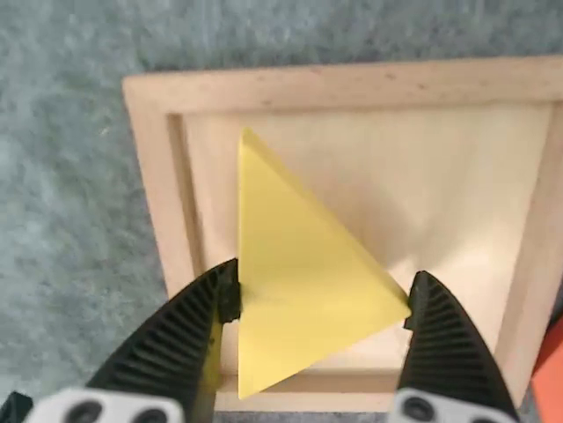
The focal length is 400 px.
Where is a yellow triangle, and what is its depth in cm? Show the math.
Position in the image: (291, 283)
Opposite edges: (238, 263), (378, 263)
Span in pixels = 378 - 238 = 140 px
True span ≈ 3.9 cm
Depth = focal length * true span / span in pixels = 400 * 3.9 / 140 = 11.1 cm
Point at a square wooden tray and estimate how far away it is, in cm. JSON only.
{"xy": [150, 175], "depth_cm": 11.1}
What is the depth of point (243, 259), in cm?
10.8
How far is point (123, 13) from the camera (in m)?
0.103
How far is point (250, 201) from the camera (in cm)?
10.1
